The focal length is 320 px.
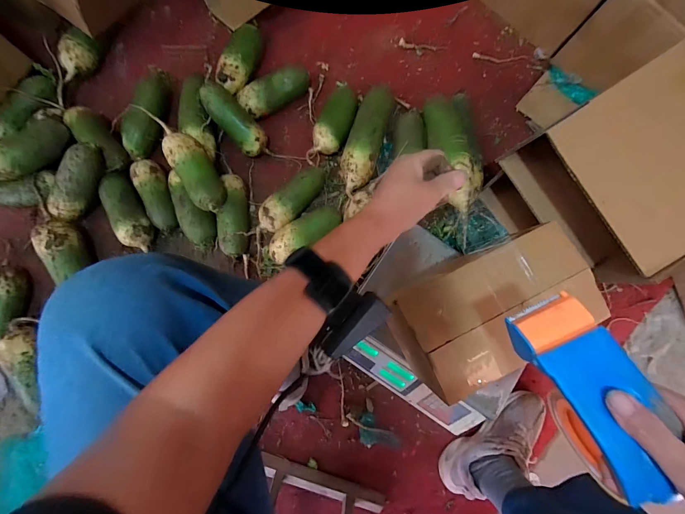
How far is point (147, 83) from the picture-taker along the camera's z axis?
660 mm

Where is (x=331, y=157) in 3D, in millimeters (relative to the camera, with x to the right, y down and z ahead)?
(-24, -224, 723)

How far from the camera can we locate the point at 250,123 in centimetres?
66.1

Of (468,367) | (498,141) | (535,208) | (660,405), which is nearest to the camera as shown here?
(660,405)

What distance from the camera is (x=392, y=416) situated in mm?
651

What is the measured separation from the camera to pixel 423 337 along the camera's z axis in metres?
0.40

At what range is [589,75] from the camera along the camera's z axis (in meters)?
0.76

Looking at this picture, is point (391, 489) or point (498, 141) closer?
point (391, 489)

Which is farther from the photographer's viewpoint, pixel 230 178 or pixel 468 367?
pixel 230 178

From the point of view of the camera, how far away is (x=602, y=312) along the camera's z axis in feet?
1.38

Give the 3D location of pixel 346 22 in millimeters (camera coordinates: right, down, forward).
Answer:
(11, -574, 784)

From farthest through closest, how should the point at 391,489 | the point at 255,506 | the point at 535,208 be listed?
the point at 391,489
the point at 535,208
the point at 255,506

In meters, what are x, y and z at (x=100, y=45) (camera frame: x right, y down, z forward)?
(-0.523, -0.457, 0.689)

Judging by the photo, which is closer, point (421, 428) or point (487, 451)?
point (487, 451)

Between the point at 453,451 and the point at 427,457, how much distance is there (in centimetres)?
5.5

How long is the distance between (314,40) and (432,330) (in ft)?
2.43

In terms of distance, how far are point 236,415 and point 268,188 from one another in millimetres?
562

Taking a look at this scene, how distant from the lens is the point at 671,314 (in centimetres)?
69.4

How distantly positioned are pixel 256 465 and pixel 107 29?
90.1 centimetres

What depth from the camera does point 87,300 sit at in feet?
0.77

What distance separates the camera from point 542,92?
767 mm

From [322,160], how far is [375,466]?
0.65 meters

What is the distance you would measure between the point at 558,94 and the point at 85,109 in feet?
3.40
